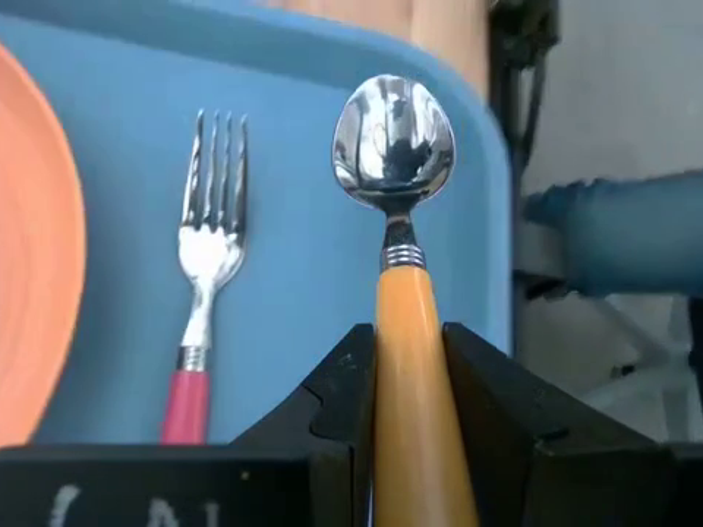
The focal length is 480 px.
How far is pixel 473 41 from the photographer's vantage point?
0.272m

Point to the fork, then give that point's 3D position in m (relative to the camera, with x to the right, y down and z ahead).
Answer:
(213,249), at (-0.058, -0.006, 0.201)

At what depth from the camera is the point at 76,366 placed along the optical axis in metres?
0.179

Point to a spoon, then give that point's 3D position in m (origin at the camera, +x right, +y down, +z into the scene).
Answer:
[393, 135], at (0.012, -0.038, 0.140)

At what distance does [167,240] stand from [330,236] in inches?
2.73

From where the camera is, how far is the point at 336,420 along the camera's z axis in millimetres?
63

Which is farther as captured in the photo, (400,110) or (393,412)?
(400,110)

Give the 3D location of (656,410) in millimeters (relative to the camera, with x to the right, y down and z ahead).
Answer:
(767, 370, 1164)

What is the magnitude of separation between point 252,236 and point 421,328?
0.421 feet

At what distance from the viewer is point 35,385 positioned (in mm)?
163

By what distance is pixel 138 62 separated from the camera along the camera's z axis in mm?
222

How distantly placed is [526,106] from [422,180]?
16.9 centimetres

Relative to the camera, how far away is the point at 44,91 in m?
0.208

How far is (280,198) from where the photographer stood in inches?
8.53

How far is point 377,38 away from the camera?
0.729 ft

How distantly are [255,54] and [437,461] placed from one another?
20.8cm

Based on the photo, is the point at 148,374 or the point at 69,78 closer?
the point at 148,374

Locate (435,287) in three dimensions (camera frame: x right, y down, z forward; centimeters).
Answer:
(3.8, 1.1, 21.5)

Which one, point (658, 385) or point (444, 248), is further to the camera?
point (658, 385)
